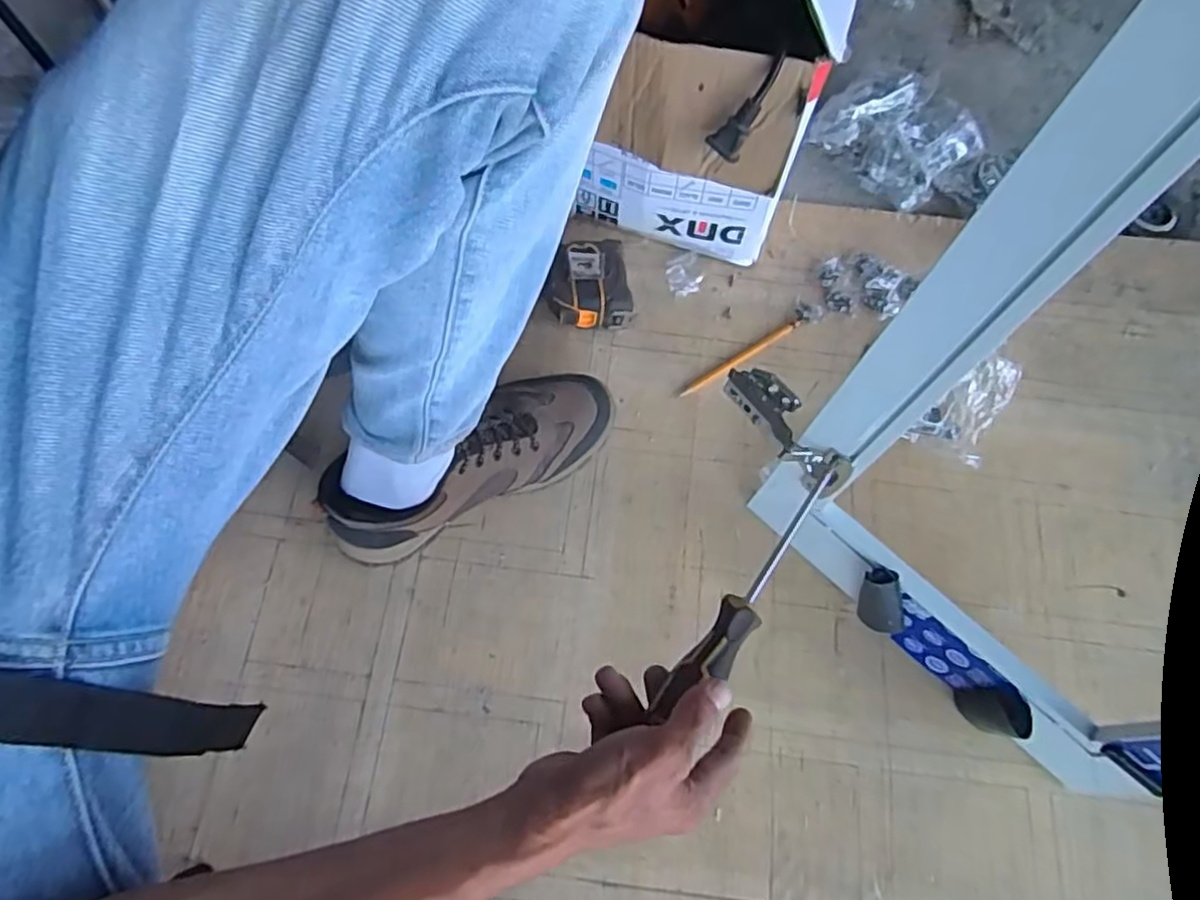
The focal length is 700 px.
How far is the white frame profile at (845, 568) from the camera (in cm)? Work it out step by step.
Edge pixels: (747, 504), (1156, 796)
Actual size ≈ 39.4 cm
Size in the image = √((1156 − 747)² + (796 − 504)²) = 503 px
Distance from the camera = focal length × actual size / size in the image = 700 × 39.4 / 503 = 54.8 cm
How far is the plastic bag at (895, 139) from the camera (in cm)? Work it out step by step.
Edge pixels: (833, 95), (938, 187)
Actual size ≈ 15.0 cm
Size in the image = √((938 − 833)² + (187 − 95)²) = 140 px
Distance from the camera = focal length × actual size / size in the image = 700 × 15.0 / 140 = 75.0 cm
